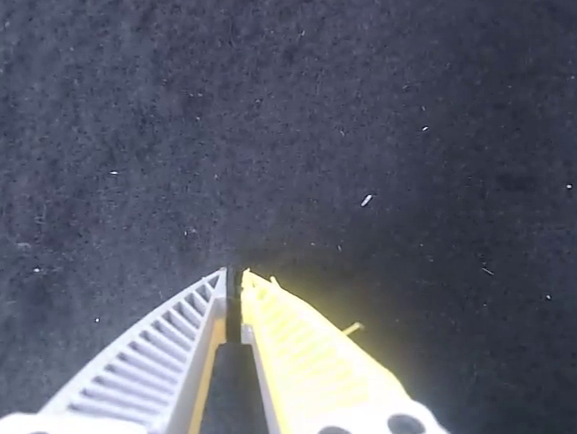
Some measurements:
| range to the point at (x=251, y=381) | 0.130 meters |
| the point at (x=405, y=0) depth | 0.141 meters |
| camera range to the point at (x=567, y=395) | 0.134 meters |
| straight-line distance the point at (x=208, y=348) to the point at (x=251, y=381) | 0.032 meters |
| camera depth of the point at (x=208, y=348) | 0.103 meters |
